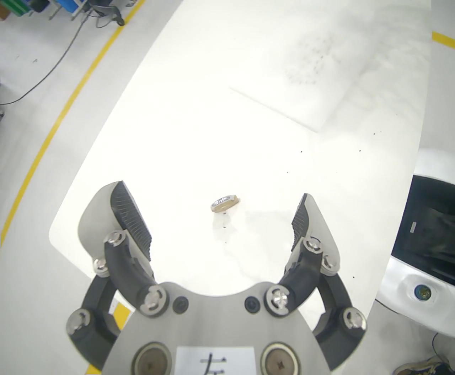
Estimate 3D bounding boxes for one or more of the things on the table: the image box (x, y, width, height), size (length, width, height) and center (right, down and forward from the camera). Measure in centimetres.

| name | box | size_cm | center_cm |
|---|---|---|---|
| small brown oval object | [211, 195, 28, 18] | [4.5, 1.7, 4.0] | [-0.3, 2.7, 27.8] |

